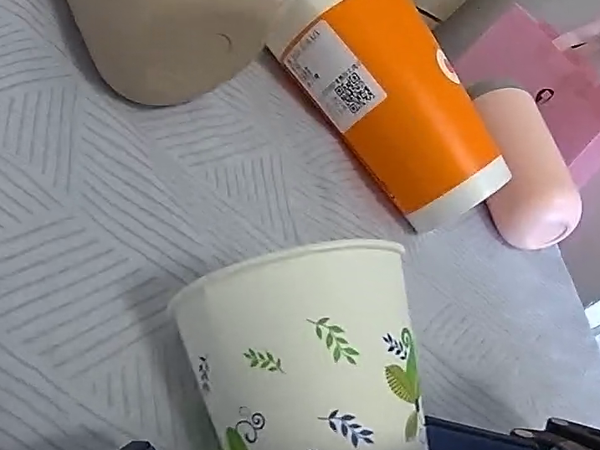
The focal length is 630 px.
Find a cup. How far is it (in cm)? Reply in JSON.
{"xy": [316, 389], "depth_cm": 15.5}
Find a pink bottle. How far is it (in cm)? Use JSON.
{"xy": [529, 173], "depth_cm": 37.8}
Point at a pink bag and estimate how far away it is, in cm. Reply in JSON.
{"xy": [548, 80], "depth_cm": 90.9}
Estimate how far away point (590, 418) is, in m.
0.373
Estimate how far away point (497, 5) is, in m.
1.085
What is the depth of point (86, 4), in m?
0.204
